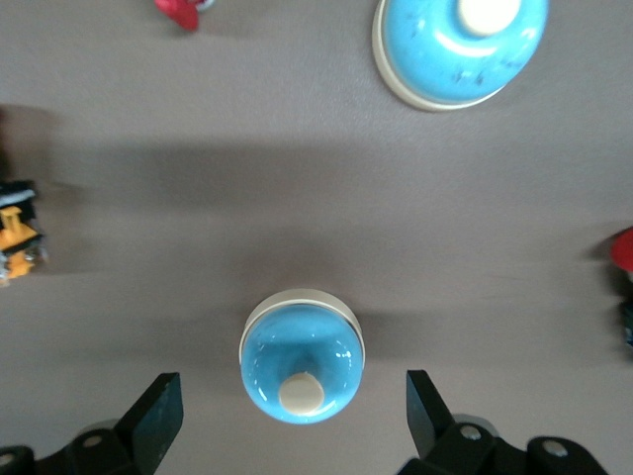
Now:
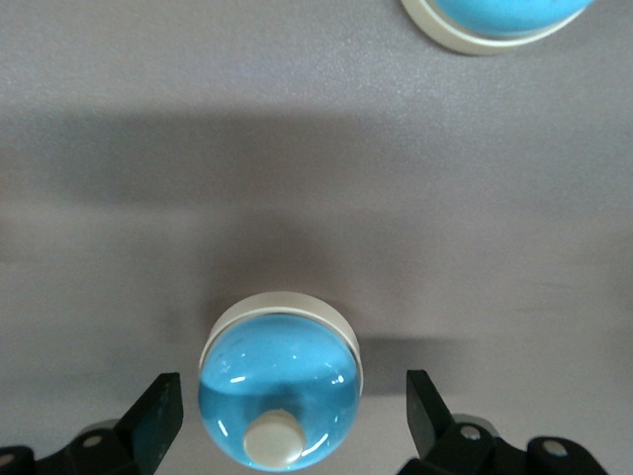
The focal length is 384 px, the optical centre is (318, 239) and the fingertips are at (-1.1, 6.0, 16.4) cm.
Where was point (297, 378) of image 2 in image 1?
[316, 351]
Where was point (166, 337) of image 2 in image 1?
[211, 325]
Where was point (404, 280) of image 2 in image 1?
[393, 277]
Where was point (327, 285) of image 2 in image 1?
[335, 282]
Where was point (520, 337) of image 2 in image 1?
[485, 319]
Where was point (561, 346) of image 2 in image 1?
[517, 325]
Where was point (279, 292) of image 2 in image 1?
[299, 288]
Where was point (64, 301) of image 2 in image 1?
[125, 295]
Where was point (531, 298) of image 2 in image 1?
[491, 288]
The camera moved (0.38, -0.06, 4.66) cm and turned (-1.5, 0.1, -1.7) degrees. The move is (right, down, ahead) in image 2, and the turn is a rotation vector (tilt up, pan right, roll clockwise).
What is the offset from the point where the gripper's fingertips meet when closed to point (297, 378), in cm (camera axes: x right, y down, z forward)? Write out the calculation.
Match in image 1: (316, 351)
Lens distortion: small
Without the rotation = (316, 351) rotated by (1.5, -0.1, 1.7) degrees = (312, 340)
Shift in y = 340 - 378 = -38 px
Pixels from centre = 340 - 239 = 101 px
Depth = (focal length * move down - pixels from centre * move ahead) / shift = (384 * (-0.06) - 101 * 4.66) / (-38) = (-23.04 - 470.66) / (-38) = -493.7 / (-38) = 13.0 cm
Right of the camera = (x - centre x) * depth / focal length = (297 - 318) * 13.0 / 384 = -0.7 cm
Down from the camera = (y - centre y) * depth / focal length = (378 - 239) * 13.0 / 384 = 4.7 cm
From the fingertips = (right, down, depth) - fingertips = (-0.7, 4.7, 13.0) - (-1.1, 6.0, 16.4) = (0.4, -1.3, -3.4) cm
Between the fingers? maybe
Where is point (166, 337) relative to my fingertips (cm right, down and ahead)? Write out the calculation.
Match in image 1: (211, 325)
Lens distortion: small
Without the rotation = (211, 325) rotated by (1.5, -0.1, 1.7) degrees = (209, 311)
Shift in x = 209 - 166 = 43 px
Pixels from centre = 209 - 318 = -109 px
Depth = (focal length * move right - pixels from centre * move ahead) / shift = (384 * 0.38 - (-109) * 4.66) / 43 = (145.92 - (-507.94)) / 43 = 653.86 / 43 = 15.2 cm
Right of the camera = (x - centre x) * depth / focal length = (166 - 318) * 15.2 / 384 = -6.0 cm
Down from the camera = (y - centre y) * depth / focal length = (337 - 239) * 15.2 / 384 = 3.9 cm
From the fingertips = (right, down, depth) - fingertips = (-6.0, 3.9, 15.2) - (-1.1, 6.0, 16.4) = (-4.9, -2.1, -1.2) cm
Between the fingers? no
